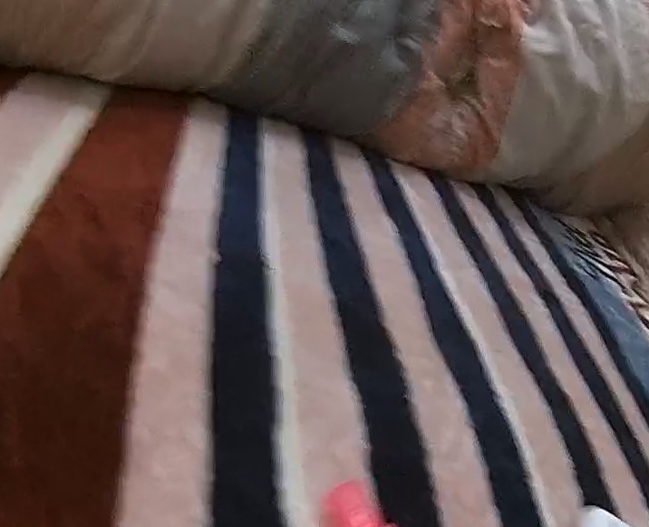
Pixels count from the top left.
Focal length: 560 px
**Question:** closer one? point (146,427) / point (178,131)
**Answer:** point (146,427)

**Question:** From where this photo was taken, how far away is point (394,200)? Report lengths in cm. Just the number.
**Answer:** 48.0

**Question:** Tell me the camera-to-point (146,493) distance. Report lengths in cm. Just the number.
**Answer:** 17.2

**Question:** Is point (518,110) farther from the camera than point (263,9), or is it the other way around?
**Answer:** point (518,110)

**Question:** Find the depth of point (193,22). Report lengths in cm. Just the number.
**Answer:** 40.5

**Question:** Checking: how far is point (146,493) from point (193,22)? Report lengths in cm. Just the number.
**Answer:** 36.1

